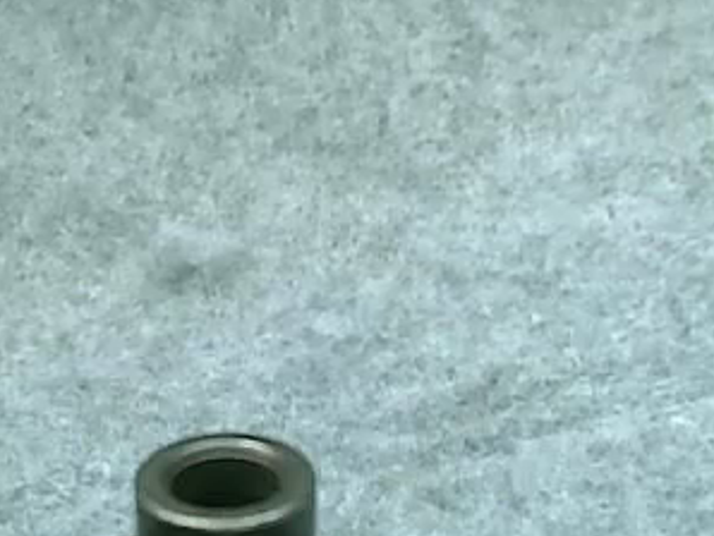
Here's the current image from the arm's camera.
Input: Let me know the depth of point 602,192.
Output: It's about 18.9 cm away.
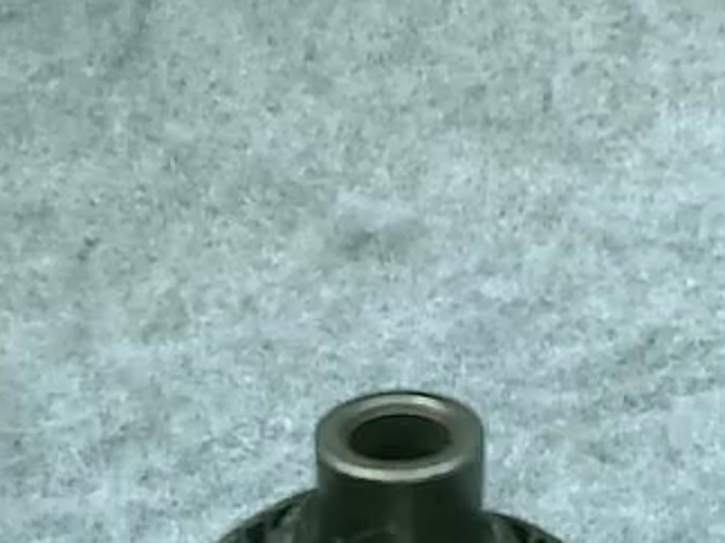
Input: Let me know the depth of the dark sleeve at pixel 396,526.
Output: It's about 9.9 cm away.
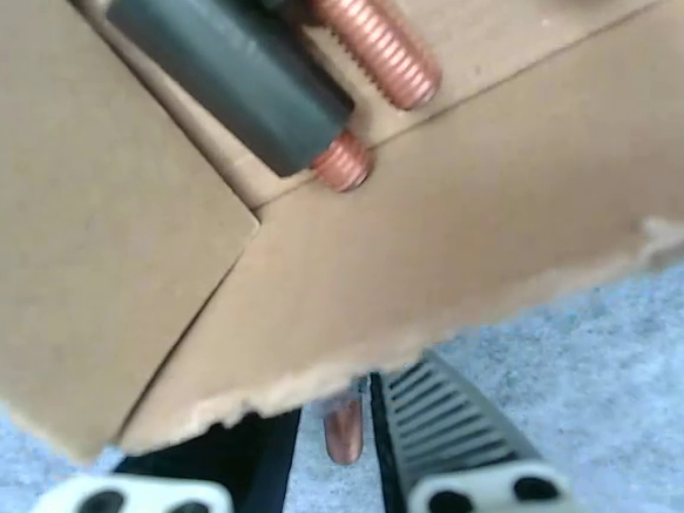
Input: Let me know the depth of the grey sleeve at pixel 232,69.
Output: It's about 8.3 cm away.
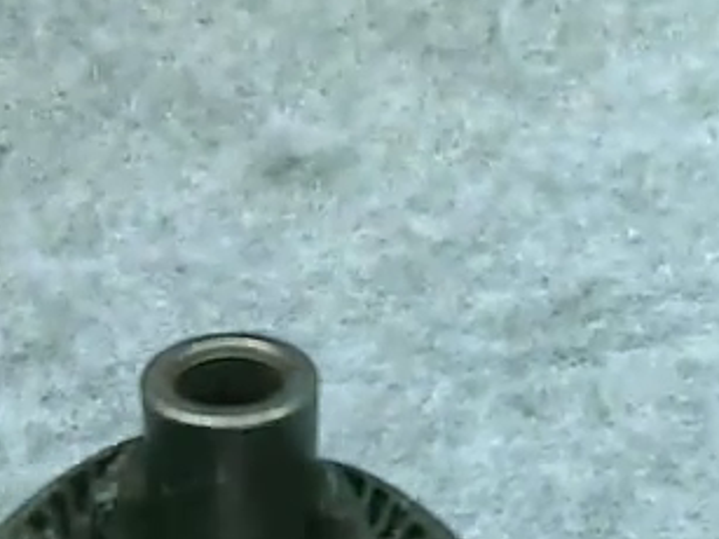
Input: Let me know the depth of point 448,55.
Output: It's about 19.0 cm away.
